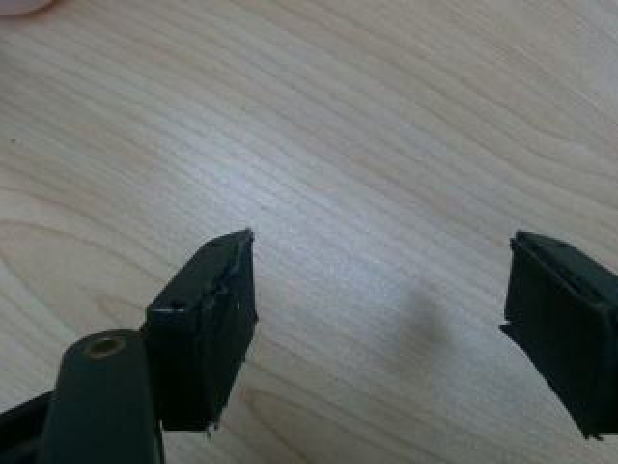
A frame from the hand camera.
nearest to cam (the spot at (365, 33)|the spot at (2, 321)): the spot at (2, 321)
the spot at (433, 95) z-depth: 5.7 inches
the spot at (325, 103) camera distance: 5.6 inches
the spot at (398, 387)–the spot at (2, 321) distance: 4.4 inches
